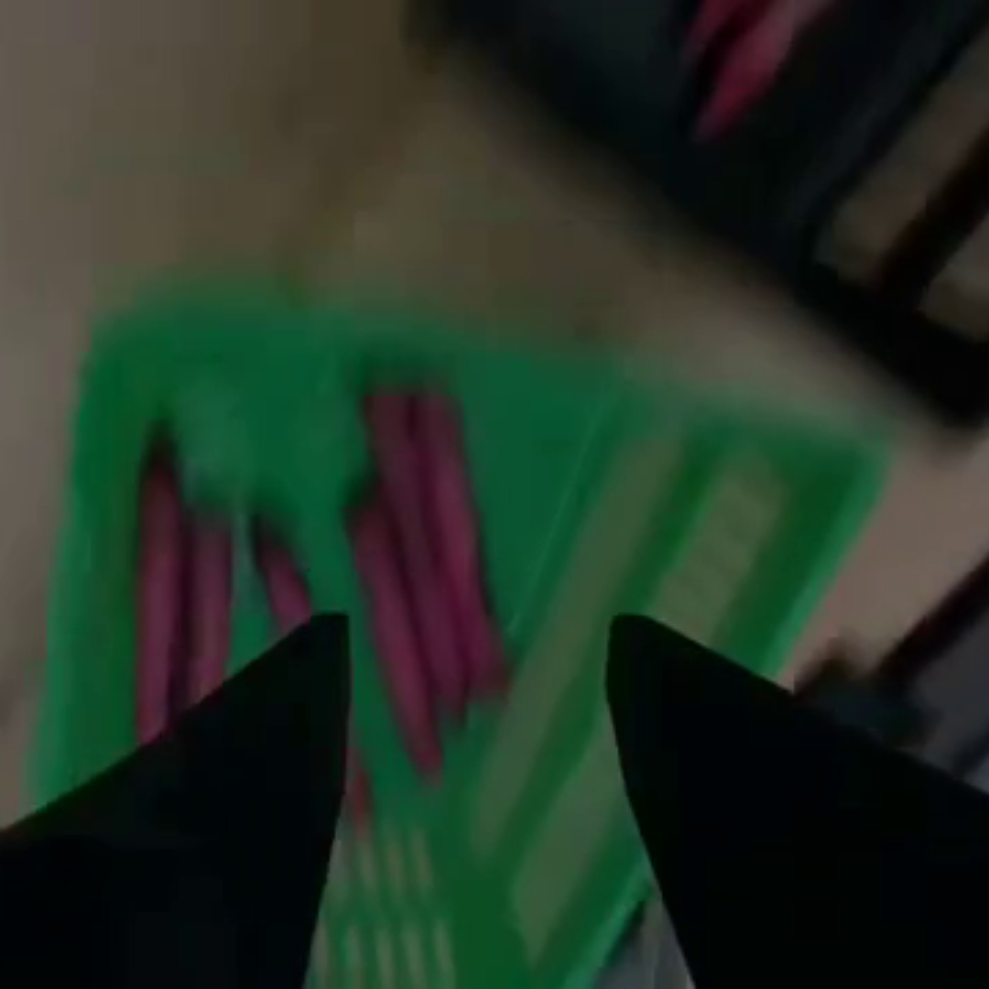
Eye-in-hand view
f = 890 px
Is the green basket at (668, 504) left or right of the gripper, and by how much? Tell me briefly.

Estimate: 3.9 cm to the right.

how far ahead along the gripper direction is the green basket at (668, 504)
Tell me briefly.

About 5.9 cm, forward only.

